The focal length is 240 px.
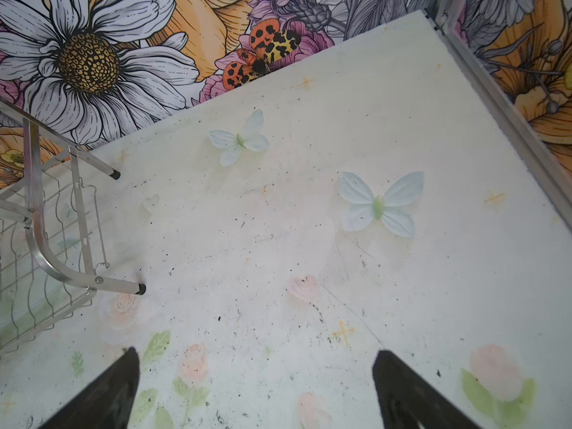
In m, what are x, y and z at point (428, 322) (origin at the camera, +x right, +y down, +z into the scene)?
(0.155, 0.113, 0.281)

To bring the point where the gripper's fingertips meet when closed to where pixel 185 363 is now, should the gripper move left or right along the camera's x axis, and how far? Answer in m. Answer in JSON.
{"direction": "left", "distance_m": 0.124}

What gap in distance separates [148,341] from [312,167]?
0.337 m

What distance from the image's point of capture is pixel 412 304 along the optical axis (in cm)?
29.0

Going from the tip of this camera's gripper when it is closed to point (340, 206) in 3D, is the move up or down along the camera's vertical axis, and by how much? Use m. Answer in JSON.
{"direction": "up", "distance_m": 0.064}

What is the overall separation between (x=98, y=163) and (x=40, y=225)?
19.4 cm

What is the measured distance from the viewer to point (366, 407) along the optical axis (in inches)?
10.29

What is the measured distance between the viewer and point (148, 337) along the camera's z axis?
321 millimetres

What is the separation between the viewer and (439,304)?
0.286 meters

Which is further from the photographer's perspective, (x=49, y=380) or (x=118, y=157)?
(x=118, y=157)

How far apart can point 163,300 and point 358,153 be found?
351 mm

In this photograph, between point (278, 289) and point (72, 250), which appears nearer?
point (278, 289)

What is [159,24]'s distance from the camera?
0.350 metres

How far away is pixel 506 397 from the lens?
251 millimetres

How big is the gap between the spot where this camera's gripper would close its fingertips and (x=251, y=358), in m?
0.235

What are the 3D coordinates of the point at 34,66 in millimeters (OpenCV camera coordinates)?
(-387, -214, 336)

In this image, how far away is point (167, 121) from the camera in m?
0.462

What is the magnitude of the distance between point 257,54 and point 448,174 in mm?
351

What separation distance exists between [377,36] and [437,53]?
0.094 metres

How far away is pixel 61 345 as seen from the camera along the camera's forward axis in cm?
33.8

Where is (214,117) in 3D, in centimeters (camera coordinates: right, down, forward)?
(-13.5, -16.7, 44.1)

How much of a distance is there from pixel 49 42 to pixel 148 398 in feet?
1.621

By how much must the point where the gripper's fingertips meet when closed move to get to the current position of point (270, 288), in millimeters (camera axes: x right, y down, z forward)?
(-9, 39, 228)

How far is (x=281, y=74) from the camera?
17.54 inches
